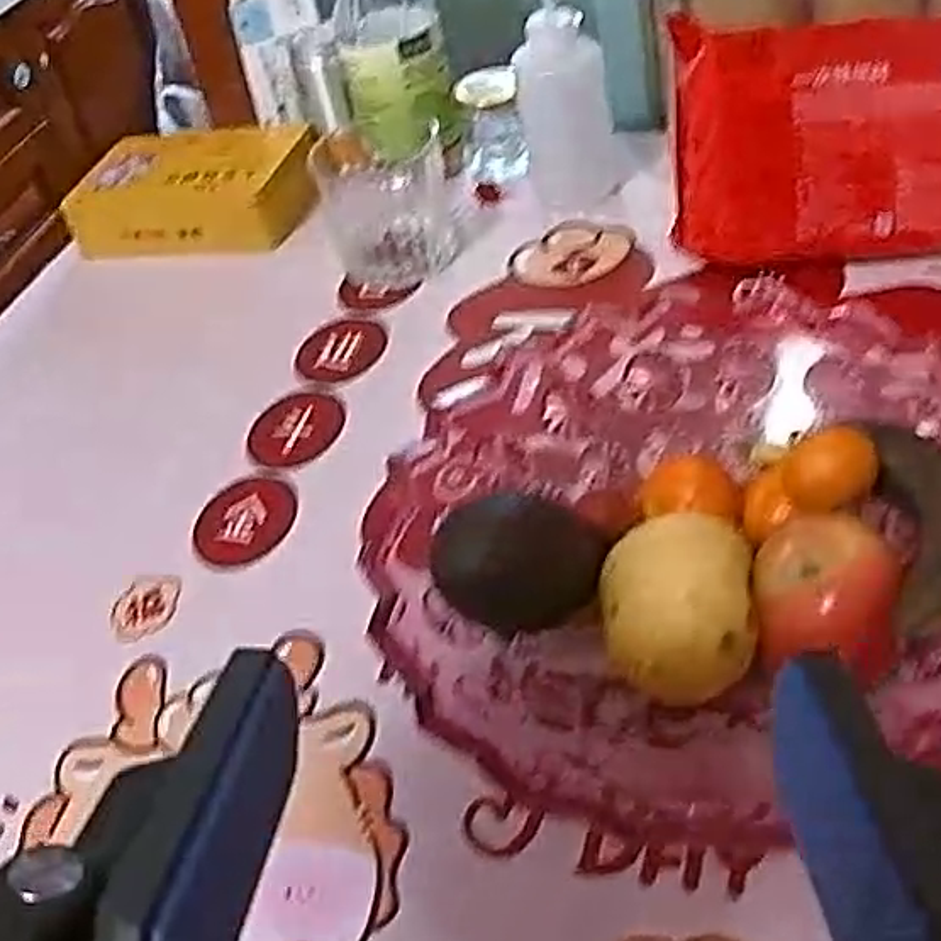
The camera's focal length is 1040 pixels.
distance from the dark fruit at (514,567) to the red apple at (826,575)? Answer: About 11.5 centimeters.
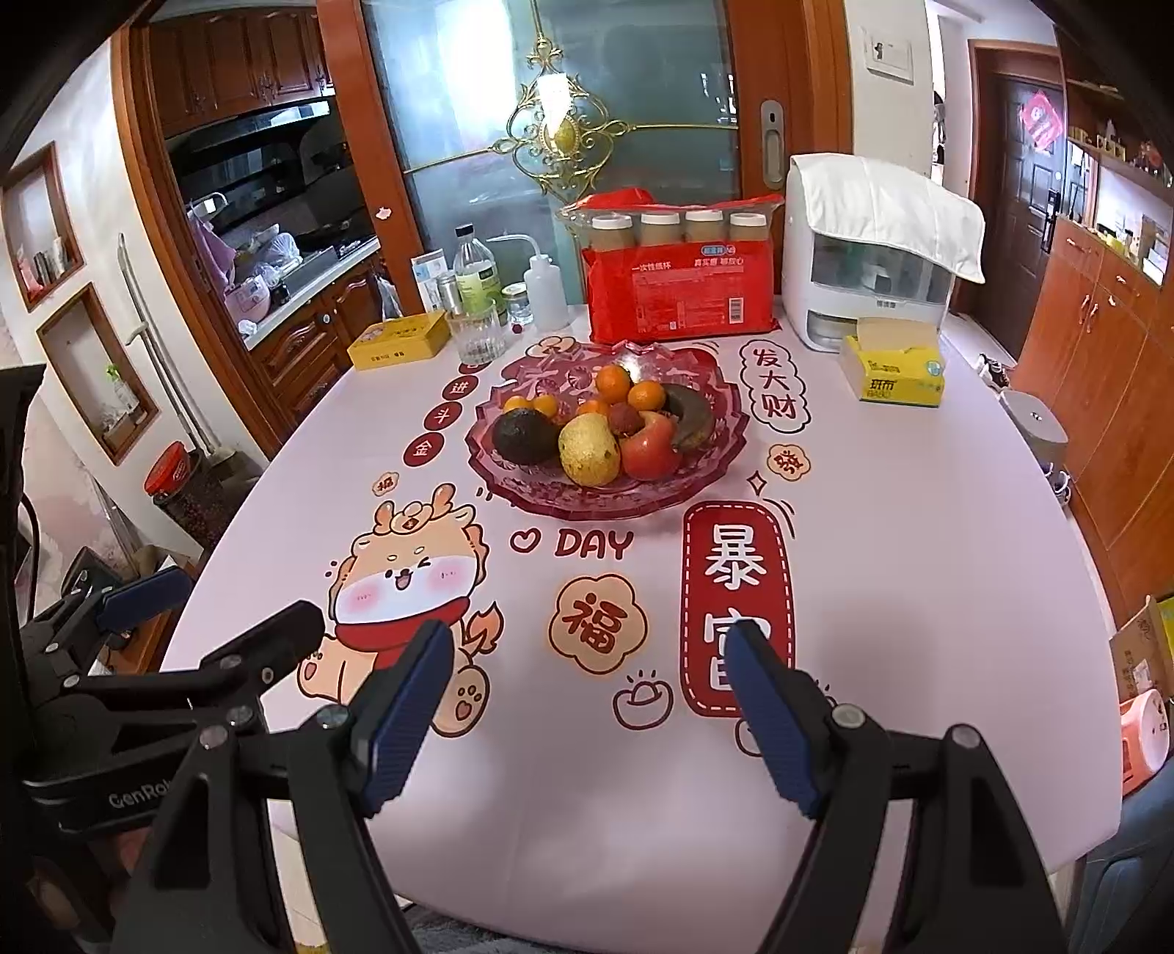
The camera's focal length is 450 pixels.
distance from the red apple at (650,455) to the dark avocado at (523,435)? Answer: About 12.1 centimeters.
